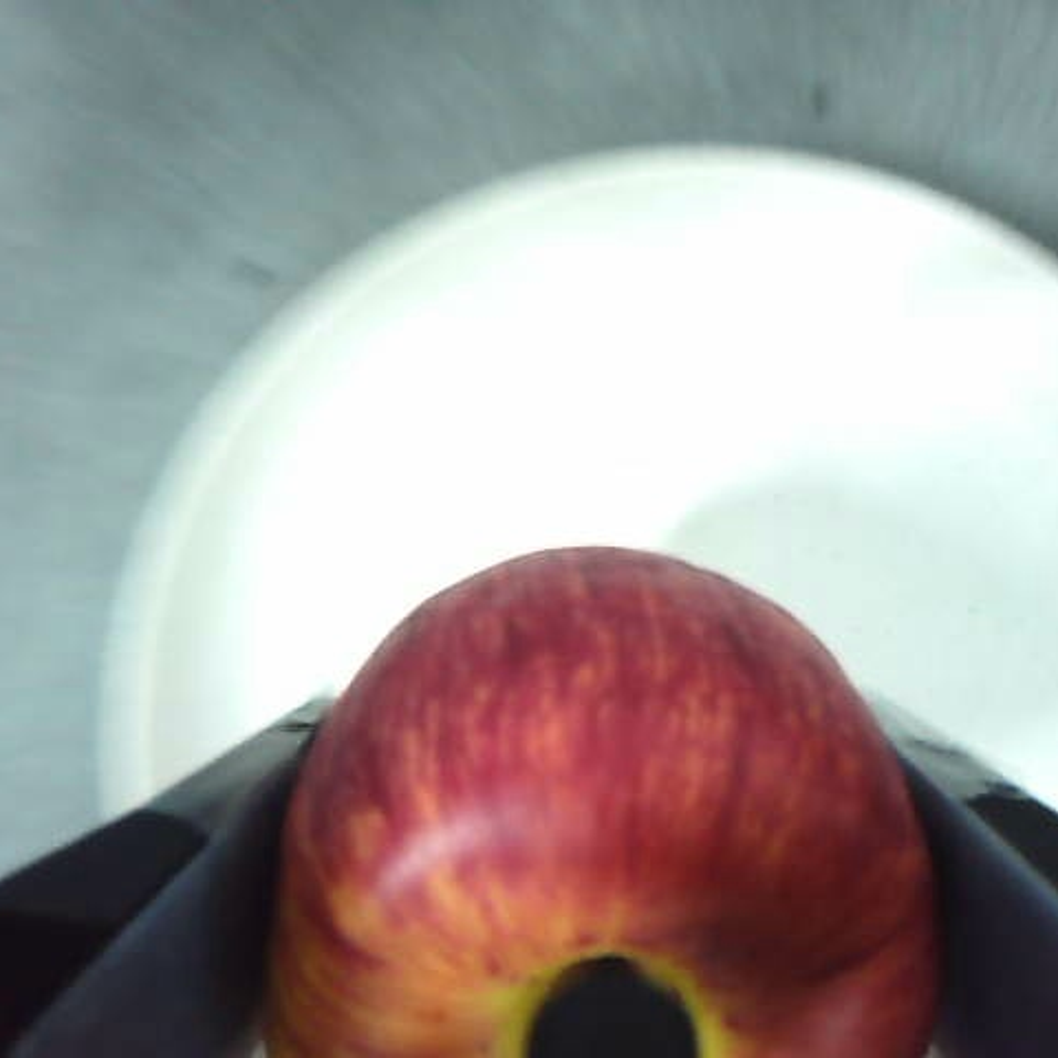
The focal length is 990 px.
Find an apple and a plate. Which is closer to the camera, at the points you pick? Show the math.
Apple: at (602, 759), depth: about 8.2 cm
Plate: at (792, 373), depth: about 18.3 cm
Compare the depths: 8.2 < 18.3
Closer: apple
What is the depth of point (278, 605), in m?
0.195
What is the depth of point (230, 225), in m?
0.215
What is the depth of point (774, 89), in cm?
19.8
